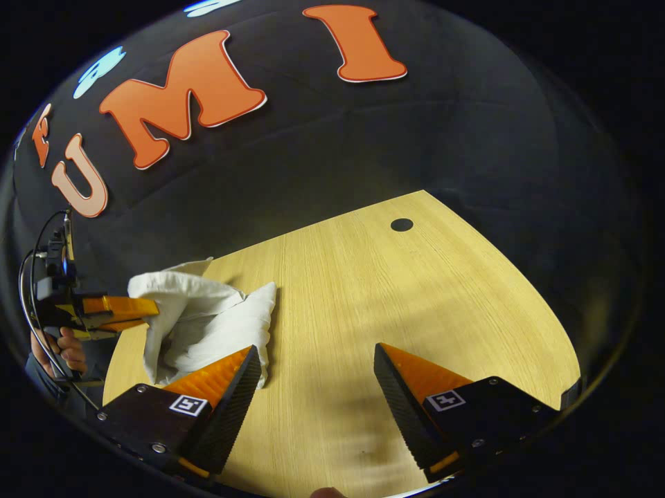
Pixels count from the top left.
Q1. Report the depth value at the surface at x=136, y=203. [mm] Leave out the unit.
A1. 432

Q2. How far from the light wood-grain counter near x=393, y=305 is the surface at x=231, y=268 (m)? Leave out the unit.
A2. 0.475

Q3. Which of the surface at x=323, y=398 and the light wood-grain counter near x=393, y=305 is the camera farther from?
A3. light wood-grain counter near x=393, y=305

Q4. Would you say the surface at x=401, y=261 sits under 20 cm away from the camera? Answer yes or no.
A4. No.

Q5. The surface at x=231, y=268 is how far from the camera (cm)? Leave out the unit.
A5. 60.3

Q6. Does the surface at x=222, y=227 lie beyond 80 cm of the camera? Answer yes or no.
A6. No.

